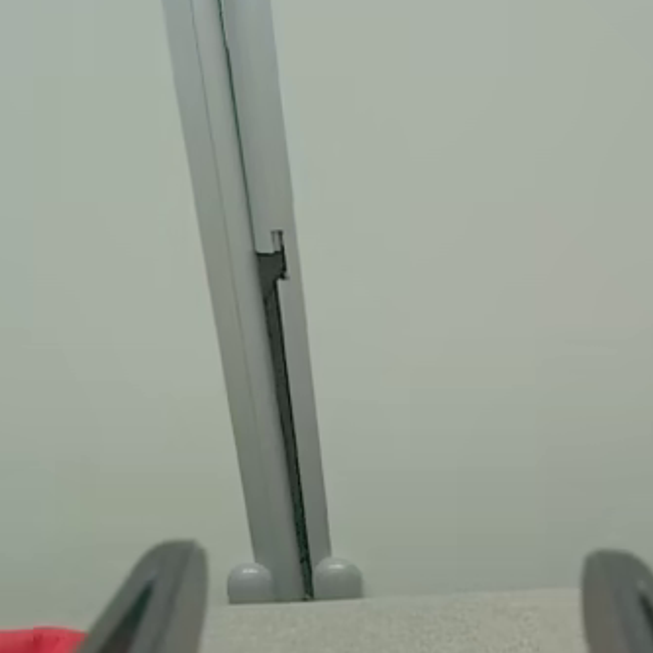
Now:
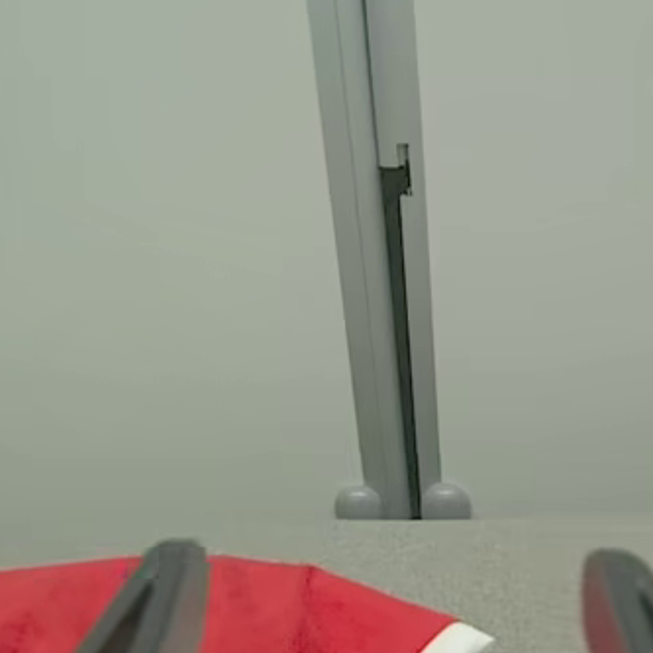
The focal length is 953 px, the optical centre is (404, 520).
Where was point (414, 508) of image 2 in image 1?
[306, 583]
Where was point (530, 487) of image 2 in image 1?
[419, 557]
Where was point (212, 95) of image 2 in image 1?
[86, 185]
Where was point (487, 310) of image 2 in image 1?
[367, 388]
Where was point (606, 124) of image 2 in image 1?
[471, 210]
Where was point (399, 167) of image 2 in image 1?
[274, 252]
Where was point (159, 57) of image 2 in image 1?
[31, 149]
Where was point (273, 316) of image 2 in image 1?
[155, 398]
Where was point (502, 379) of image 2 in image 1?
[386, 453]
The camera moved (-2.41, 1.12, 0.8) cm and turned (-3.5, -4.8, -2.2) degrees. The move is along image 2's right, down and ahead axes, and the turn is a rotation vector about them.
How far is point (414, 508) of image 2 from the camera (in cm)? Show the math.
In image 1: (306, 583)
Lens distortion: small
Corrected for the turn = (306, 583) rotated by (3.5, 4.8, 2.2) degrees = (385, 522)
Parallax in x = 385 − 414 = -29 px
Pixels from centre = 385 − 404 = -19 px
Depth = (focal length × move right − pixels from centre × move ahead) / parallax = (953 × (-2.41) − (-19) × 0.8) / (-29) = (-2296.73 − (-15.2)) / (-29) = -2281.53 / (-29) = 78.7 cm
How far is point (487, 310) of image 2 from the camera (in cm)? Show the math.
In image 1: (367, 388)
Lens distortion: small
Corrected for the turn = (367, 388) rotated by (3.5, 4.8, 2.2) degrees = (453, 328)
Parallax in x = 453 − 487 = -34 px
Pixels from centre = 453 − 404 = 49 px
Depth = (focal length × move right − pixels from centre × move ahead) / parallax = (953 × (-2.41) − 49 × 0.8) / (-34) = (-2296.73 − 39.2) / (-34) = -2335.93 / (-34) = 68.7 cm
